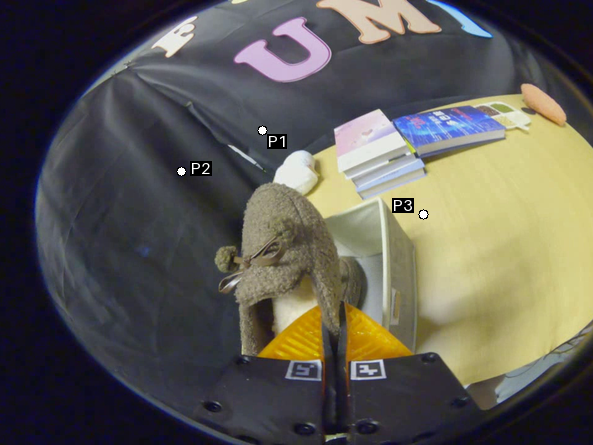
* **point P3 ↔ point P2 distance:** 79 centimeters.
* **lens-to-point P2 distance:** 66 centimeters.
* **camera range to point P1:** 79 centimeters.
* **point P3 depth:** 33 centimeters.
